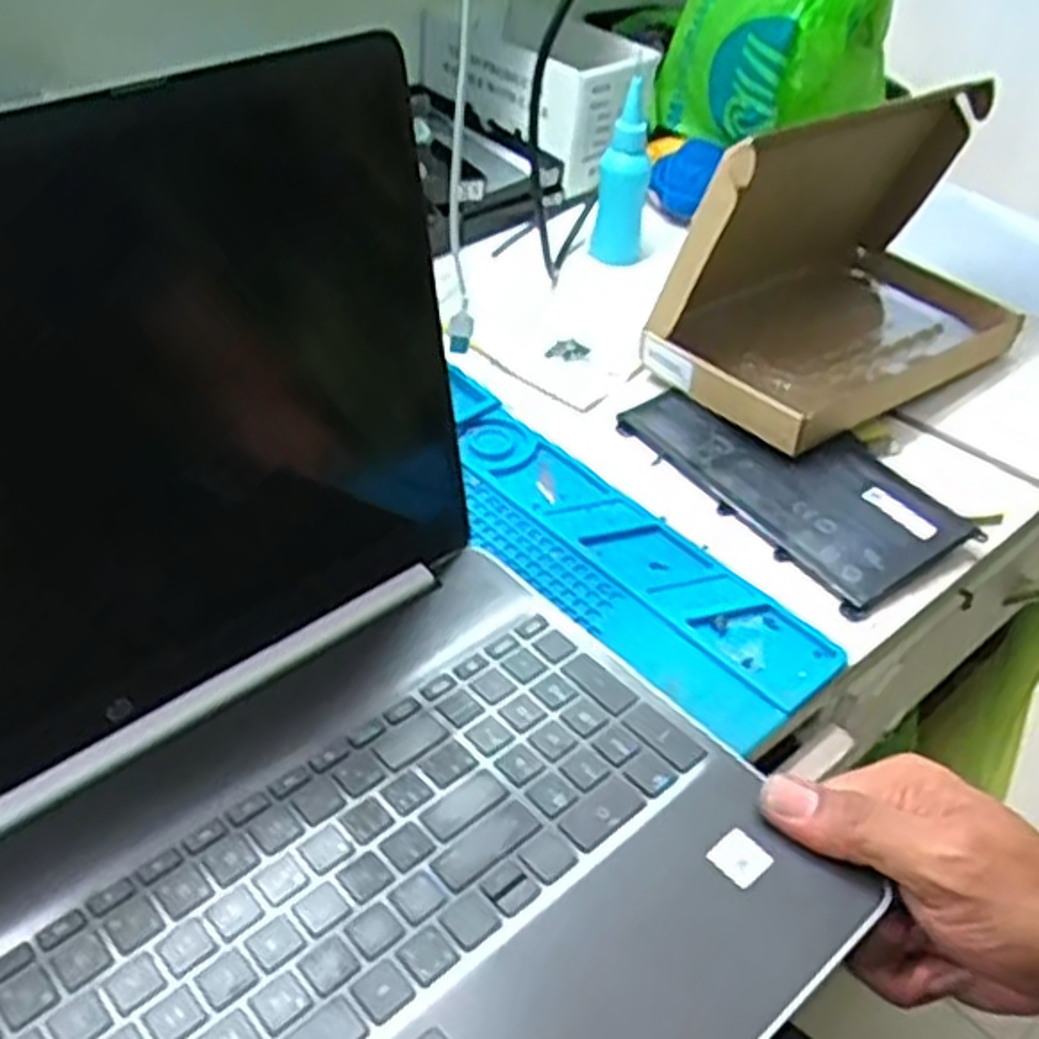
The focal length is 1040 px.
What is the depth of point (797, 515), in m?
0.556
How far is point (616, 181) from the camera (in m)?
0.711
